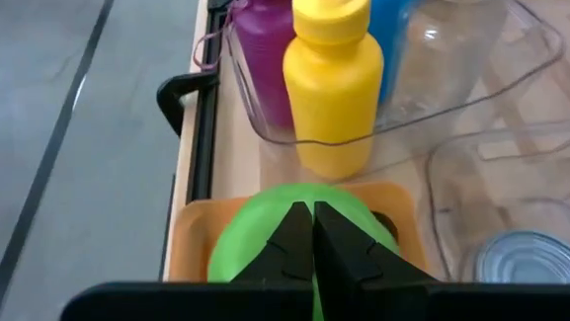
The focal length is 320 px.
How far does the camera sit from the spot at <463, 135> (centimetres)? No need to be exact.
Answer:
33cm
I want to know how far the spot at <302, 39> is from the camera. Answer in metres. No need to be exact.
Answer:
0.20m
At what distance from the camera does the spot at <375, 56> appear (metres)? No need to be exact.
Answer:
0.22m
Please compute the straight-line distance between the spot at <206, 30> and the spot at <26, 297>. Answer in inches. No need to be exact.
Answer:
54in
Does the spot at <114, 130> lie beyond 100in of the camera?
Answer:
no
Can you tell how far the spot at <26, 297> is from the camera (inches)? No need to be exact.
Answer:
48in
